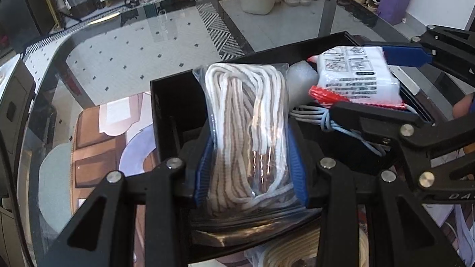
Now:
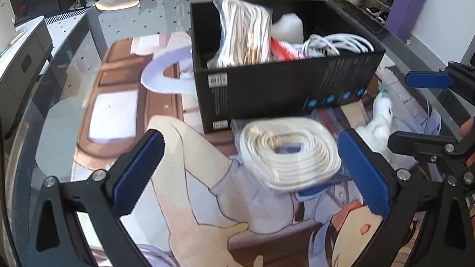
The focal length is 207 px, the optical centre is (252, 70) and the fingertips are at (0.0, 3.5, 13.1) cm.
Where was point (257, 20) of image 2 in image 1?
[265, 94]
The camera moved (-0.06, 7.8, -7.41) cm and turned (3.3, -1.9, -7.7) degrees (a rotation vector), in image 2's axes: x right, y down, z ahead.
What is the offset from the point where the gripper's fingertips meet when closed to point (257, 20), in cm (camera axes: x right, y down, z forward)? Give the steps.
In image 1: (265, 94)
Lens distortion: small
With the camera's turn undone = (265, 94) rotated by (-3.3, 1.9, 7.7) degrees = (268, 108)
Parallax in y = 108 - 20 = 88 px
Pixels from centre = 108 - 70 = 38 px
Depth = (focal length · move down - pixels from centre · move ahead) / parallax = (207 · 7.8 - 38 · (-7.41)) / 88 = (1614.6 - (-281.58)) / 88 = 1896.18 / 88 = 21.5 cm
Right of the camera = (x - centre x) · depth / focal length = (257 - 252) · 21.5 / 207 = 0.5 cm
Down from the camera = (y - centre y) · depth / focal length = (20 - 70) · 21.5 / 207 = -5.2 cm
From the fingertips = (right, down, depth) - fingertips = (0.5, -5.2, 21.5) - (0.0, 3.5, 13.1) = (0.5, -8.7, 8.4) cm
Between the fingers? no
